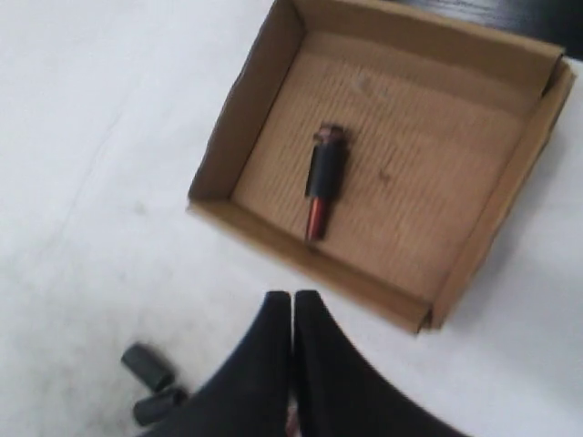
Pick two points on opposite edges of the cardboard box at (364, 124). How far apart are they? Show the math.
True size: about 16.8 cm
Edges: (247, 61), (511, 203)
Size in pixels = sqrt((511 - 247)^2 + (203 - 61)^2) = 300 px
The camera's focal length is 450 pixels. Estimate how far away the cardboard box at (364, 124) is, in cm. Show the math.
Depth = focal length * true size / size in pixels = 450 * 16.8 / 300 = 25.2 cm
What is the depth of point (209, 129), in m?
0.322
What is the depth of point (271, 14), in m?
0.271
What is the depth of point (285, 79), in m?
0.302
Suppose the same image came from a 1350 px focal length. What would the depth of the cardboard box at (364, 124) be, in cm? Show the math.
Depth = focal length * true size / size in pixels = 1350 * 16.8 / 300 = 75.6 cm
